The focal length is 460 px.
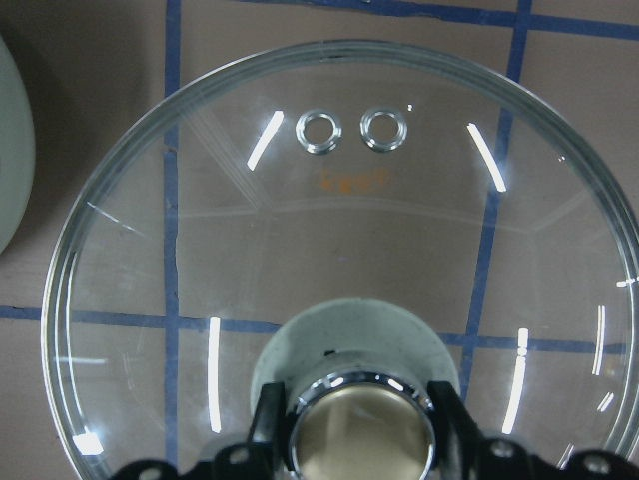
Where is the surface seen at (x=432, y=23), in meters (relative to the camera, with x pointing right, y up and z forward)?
(0.075, 0.146, 0.314)

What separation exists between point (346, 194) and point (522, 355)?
0.634 feet

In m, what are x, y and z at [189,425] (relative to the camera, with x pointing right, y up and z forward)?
(-0.103, -0.144, 0.361)

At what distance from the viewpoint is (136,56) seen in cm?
31.4

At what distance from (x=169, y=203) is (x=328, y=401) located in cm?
23.4

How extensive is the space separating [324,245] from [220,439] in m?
0.172

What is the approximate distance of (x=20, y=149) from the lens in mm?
298

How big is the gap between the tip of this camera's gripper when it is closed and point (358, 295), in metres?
0.202

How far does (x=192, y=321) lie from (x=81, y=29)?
0.217 m

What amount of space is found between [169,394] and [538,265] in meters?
0.301

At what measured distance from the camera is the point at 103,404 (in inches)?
13.48

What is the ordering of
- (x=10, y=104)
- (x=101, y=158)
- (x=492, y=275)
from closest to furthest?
(x=10, y=104) → (x=101, y=158) → (x=492, y=275)

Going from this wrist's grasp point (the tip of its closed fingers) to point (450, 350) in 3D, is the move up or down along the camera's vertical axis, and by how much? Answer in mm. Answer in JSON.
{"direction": "down", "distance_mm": 31}

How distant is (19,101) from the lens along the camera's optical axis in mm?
294

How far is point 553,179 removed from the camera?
0.328 m

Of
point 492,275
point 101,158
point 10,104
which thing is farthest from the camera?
point 492,275

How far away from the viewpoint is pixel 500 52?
319mm

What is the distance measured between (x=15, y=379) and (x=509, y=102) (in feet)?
1.336

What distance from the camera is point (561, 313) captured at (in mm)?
359

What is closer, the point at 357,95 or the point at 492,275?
the point at 357,95

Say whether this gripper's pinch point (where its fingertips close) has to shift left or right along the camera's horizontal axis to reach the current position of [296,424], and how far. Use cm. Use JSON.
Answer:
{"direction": "left", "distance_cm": 1.9}

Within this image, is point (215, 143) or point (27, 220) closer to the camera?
point (215, 143)

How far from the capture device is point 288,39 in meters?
0.314

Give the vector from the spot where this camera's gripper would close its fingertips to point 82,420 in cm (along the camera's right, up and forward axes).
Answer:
(-11.4, -2.0, 3.8)

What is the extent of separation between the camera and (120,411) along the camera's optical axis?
0.347m

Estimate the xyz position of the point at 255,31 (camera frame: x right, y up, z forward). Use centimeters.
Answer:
(-4.5, 14.0, 31.2)

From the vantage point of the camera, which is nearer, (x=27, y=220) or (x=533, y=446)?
(x=27, y=220)
